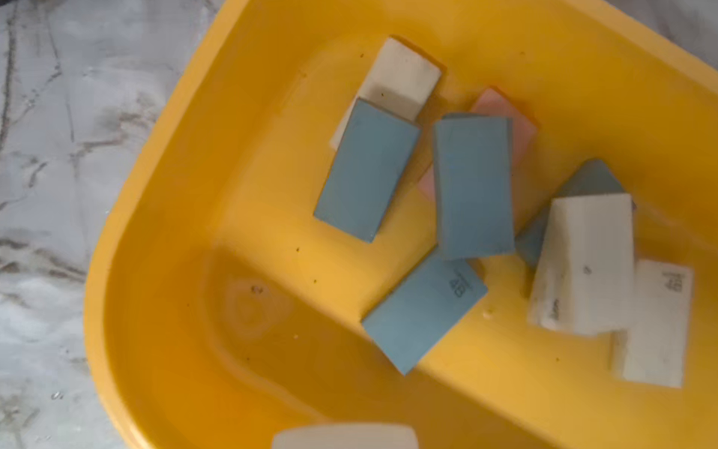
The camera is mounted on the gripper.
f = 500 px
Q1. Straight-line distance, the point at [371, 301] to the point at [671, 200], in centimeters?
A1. 12.2 cm

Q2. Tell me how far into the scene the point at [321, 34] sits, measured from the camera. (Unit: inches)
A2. 7.4 in

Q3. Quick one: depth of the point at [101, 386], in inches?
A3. 5.0 in

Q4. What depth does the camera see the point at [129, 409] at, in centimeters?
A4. 12.8 cm

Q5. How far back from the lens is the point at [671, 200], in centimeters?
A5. 19.9 cm

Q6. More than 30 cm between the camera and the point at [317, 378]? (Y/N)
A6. N

